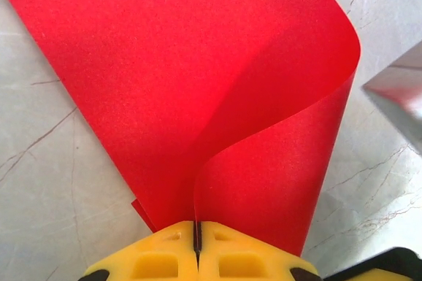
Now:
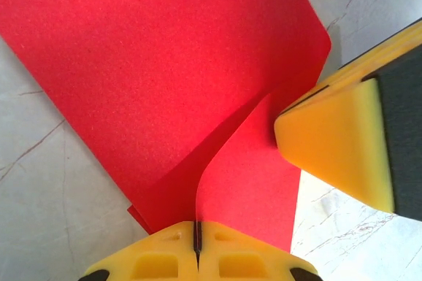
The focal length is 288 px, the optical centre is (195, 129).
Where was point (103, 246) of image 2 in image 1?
[110, 236]
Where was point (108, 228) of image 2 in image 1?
[115, 218]
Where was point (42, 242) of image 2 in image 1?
[51, 230]
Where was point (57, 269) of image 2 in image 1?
[65, 258]
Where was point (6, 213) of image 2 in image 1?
[17, 201]
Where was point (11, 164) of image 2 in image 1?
[22, 152]
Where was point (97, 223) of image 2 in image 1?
[105, 213]
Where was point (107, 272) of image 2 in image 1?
on the gripper
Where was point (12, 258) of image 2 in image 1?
[21, 245]
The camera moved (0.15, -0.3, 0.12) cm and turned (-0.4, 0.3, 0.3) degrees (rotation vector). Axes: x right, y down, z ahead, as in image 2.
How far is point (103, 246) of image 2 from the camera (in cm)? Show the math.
Same point in image 1: (110, 236)
Lens distortion: small
Corrected for the turn = (110, 236) rotated by (0.4, -0.3, -0.3) degrees = (109, 234)
Disparity in y = 234 - 246 = -12 px
Pixels from centre = 234 - 129 = 105 px
Depth = (focal length * move down - pixels from centre * move ahead) / disparity = (288 * (-0.3) - 105 * 0.12) / (-12) = (-86.4 - 12.6) / (-12) = -99 / (-12) = 8.2 cm
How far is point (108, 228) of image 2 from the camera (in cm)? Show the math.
Same point in image 1: (115, 218)
Lens distortion: small
Corrected for the turn = (115, 218) rotated by (0.4, -0.3, -0.3) degrees = (114, 216)
Disparity in y = 216 - 228 = -12 px
Pixels from centre = 216 - 129 = 87 px
Depth = (focal length * move down - pixels from centre * move ahead) / disparity = (288 * (-0.3) - 87 * 0.12) / (-12) = (-86.4 - 10.44) / (-12) = -96.84 / (-12) = 8.1 cm
